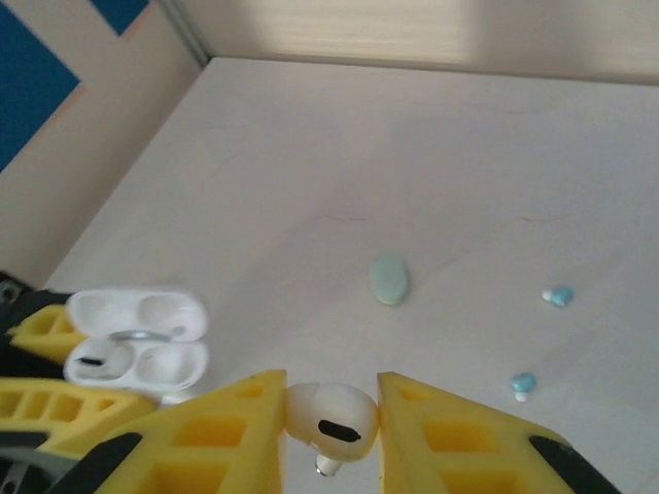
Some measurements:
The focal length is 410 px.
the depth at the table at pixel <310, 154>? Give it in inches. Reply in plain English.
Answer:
24.4 inches, roughly.
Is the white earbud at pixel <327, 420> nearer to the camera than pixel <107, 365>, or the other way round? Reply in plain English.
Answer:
Closer: the white earbud at pixel <327, 420>
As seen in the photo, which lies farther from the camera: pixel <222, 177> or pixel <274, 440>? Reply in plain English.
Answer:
My answer is pixel <222, 177>.
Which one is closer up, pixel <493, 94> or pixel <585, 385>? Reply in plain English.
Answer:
Pixel <585, 385> sits closer.
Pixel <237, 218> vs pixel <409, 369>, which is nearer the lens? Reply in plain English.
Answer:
Looks like pixel <409, 369>.
